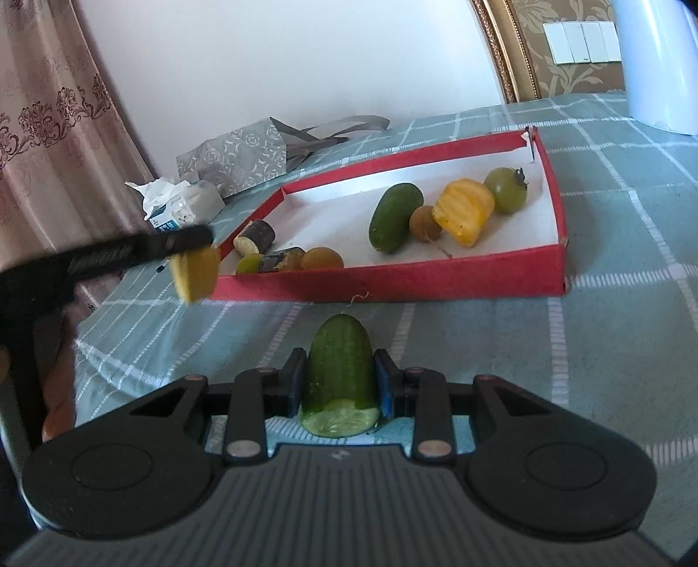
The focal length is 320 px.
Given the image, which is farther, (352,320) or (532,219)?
(532,219)

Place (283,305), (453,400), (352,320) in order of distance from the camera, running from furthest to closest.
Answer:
(283,305) → (352,320) → (453,400)

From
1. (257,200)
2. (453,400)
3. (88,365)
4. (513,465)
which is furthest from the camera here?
(257,200)

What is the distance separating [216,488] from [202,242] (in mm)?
171

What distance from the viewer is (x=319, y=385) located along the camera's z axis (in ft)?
0.373

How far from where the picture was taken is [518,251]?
14.2cm

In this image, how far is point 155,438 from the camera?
0.053 meters

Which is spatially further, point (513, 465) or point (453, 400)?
point (453, 400)

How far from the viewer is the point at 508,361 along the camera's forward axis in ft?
0.455

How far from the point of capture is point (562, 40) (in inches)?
15.45

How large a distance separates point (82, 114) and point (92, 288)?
2.148ft

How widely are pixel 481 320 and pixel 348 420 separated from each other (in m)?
0.099

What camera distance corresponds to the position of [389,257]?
0.808 feet

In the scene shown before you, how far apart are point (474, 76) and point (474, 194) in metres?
0.601

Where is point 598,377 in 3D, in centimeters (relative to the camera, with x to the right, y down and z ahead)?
(11.8, 4.6, 10.6)

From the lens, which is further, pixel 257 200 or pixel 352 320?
pixel 257 200

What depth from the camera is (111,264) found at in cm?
12.6

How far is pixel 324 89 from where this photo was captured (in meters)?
0.747

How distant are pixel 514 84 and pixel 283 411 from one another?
69.2 centimetres

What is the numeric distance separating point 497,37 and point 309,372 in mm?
674

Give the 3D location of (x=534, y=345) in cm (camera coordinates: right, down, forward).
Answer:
(9.7, 3.5, 13.7)

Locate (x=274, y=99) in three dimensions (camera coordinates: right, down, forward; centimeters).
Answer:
(-18.1, -49.6, 81.0)

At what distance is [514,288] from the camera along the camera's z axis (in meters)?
0.158
